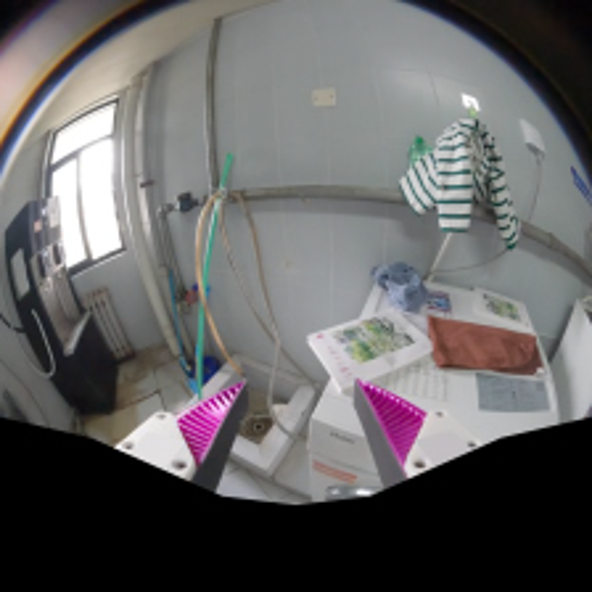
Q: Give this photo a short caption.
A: Gripper in a cluttered utility room
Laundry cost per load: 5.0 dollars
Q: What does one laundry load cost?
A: One laundry load costs 5.0 dollars.
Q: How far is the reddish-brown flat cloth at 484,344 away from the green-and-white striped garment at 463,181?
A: around 37.1 cm
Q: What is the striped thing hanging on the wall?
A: It is a long-sleeved garment.
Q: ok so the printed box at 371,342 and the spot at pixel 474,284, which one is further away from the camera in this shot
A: the spot at pixel 474,284
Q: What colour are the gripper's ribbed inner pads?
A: The ribbed pads are bright magenta.
